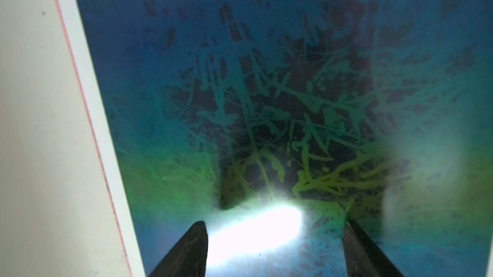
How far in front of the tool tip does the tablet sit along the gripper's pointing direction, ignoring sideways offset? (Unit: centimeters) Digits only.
2.0

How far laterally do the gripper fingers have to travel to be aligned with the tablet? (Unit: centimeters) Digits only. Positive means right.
1.6

